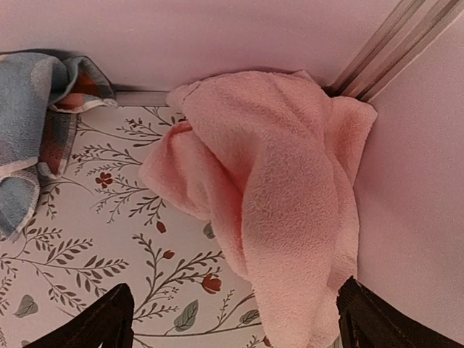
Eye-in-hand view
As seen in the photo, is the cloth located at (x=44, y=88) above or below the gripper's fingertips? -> above
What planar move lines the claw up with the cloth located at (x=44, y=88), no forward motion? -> left 6.0 inches, up 3.3 inches
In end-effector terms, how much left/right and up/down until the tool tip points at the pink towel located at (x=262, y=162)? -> right 0.7 inches, up 1.0 inches
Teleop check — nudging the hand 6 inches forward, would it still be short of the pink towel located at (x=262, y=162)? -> no
